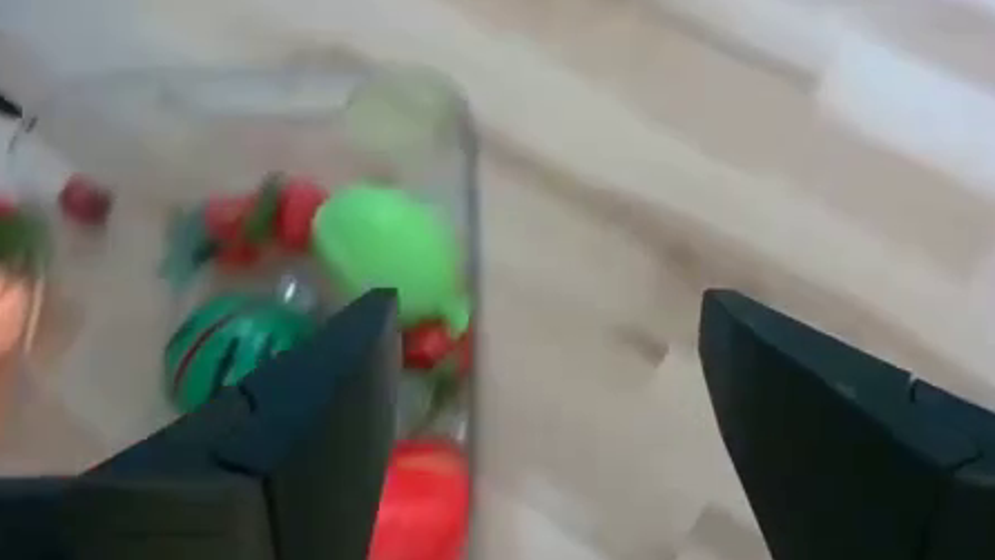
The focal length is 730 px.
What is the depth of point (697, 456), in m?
0.303
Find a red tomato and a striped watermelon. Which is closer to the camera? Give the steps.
Red tomato: at (304, 197), depth ≈ 32.3 cm
Striped watermelon: at (244, 329), depth ≈ 28.1 cm
Compare the depths: 28.1 < 32.3
Answer: striped watermelon
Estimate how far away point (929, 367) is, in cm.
30.2
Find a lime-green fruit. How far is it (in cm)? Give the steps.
Pixel: (382, 235)
Opposite edges: (312, 244), (461, 263)
Size in pixels = sqrt((461 - 312)^2 + (263 - 244)^2) = 150 px
Physical size ≈ 6.4 cm
Depth = focal length * physical size / size in pixels = 730 * 6.4 / 150 = 31.1 cm
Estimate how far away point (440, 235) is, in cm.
30.1
